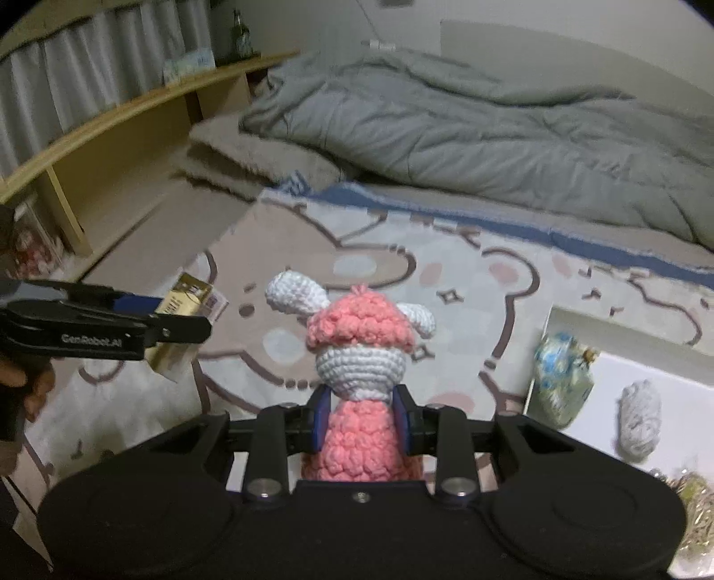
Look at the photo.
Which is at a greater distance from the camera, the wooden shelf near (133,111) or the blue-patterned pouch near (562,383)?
The wooden shelf, it's more distant.
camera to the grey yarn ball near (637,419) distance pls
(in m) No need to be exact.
0.23 m.
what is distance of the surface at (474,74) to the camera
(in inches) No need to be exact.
Around 32 in.
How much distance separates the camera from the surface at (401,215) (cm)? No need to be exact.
About 54 cm from the camera.
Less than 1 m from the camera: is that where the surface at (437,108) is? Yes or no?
Yes
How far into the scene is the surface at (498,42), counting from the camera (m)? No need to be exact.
It's 0.75 m away.
